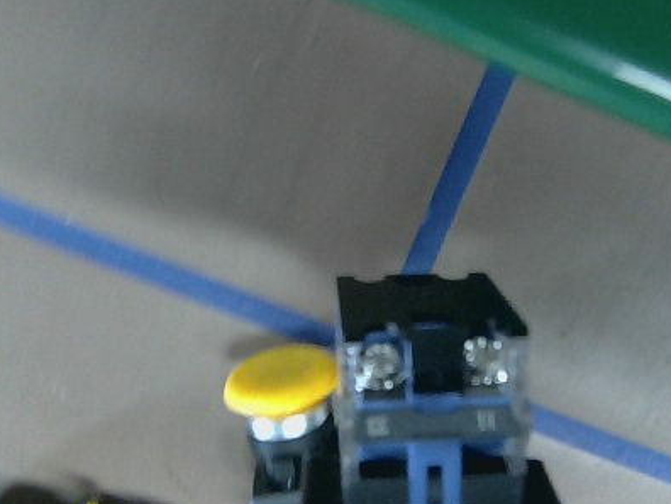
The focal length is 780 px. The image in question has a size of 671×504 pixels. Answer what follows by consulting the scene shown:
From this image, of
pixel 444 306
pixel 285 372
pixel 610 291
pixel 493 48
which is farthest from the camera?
pixel 610 291

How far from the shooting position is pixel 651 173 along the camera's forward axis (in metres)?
0.261

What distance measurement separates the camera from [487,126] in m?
0.259

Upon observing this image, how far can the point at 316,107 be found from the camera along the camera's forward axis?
259mm

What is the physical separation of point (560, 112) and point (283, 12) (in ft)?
0.319

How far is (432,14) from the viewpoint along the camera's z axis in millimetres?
189

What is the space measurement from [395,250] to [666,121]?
103 mm

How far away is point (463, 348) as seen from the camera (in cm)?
13.2

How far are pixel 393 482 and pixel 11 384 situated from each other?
0.646 ft

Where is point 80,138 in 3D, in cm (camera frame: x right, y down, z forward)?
(-8.4, -3.8, 26.3)

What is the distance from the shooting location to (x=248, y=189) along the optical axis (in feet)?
0.873

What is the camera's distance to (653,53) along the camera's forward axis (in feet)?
0.614

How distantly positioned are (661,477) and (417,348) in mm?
201

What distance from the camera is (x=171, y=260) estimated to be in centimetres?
27.2

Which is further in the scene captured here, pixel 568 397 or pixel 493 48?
pixel 568 397

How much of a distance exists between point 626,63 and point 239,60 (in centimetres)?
12.4

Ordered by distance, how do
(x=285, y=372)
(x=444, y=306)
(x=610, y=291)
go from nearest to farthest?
1. (x=444, y=306)
2. (x=285, y=372)
3. (x=610, y=291)

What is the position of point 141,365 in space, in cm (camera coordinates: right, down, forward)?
(-6.8, 4.0, 28.2)

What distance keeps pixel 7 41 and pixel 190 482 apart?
0.165 metres

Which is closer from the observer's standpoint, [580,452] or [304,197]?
[304,197]

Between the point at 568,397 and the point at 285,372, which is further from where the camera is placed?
the point at 568,397

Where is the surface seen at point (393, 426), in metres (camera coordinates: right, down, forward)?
(0.010, 0.029, 0.131)

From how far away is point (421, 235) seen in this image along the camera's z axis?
268 millimetres
